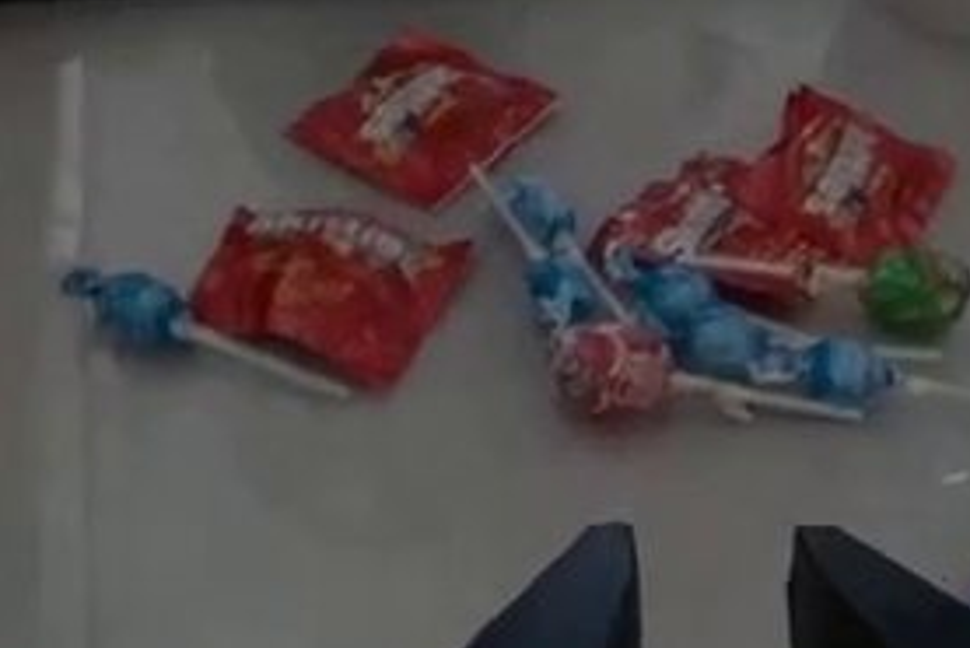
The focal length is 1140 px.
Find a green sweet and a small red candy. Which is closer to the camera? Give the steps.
Green sweet: at (922, 281), depth ~ 34.2 cm
Small red candy: at (611, 355), depth ~ 30.6 cm
Comparison: 30.6 < 34.2
Answer: small red candy
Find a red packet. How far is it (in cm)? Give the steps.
Pixel: (320, 281)
Edge pixels: (222, 241), (435, 321)
Size in the image = sqrt((435 - 222)**2 + (321 - 241)**2) = 228 px
Physical size ~ 6.8 cm
Distance from the camera = focal length * physical size / size in the image = 1140 * 6.8 / 228 = 34.0 cm
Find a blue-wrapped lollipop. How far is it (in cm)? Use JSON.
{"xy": [141, 316], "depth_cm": 31.6}
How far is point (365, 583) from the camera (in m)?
0.28
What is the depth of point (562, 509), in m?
0.29
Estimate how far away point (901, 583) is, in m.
0.09
